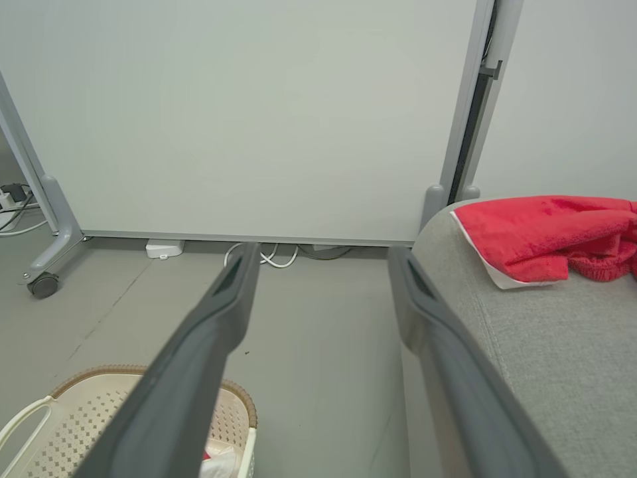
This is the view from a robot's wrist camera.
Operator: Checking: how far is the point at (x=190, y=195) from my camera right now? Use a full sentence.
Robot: The point at (x=190, y=195) has a depth from the camera of 792 millimeters.
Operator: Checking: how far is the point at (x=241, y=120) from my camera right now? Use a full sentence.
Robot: The point at (x=241, y=120) has a depth from the camera of 677 millimeters.
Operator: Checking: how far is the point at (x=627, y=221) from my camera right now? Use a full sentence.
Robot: The point at (x=627, y=221) has a depth from the camera of 265 millimeters.
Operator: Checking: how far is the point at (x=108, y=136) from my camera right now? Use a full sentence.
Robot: The point at (x=108, y=136) has a depth from the camera of 720 millimeters.
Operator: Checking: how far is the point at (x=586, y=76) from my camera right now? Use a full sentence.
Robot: The point at (x=586, y=76) has a depth from the camera of 562 millimeters.
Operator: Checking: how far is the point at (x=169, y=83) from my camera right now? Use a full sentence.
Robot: The point at (x=169, y=83) has a depth from the camera of 645 millimeters.
